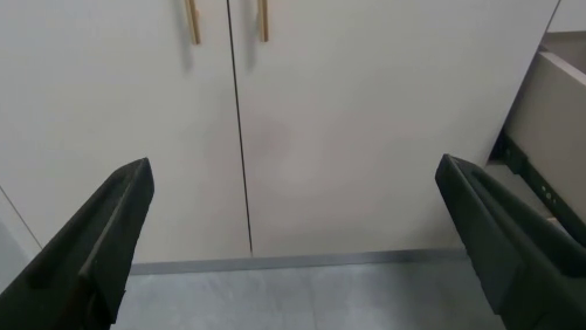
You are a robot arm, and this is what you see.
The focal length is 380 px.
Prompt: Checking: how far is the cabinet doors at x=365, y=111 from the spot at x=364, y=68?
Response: 68 millimetres

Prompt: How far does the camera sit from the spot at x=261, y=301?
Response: 797 millimetres

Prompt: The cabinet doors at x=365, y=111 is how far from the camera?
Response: 560 millimetres

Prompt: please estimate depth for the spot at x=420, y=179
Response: 658 millimetres

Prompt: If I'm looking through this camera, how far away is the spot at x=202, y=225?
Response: 672 millimetres

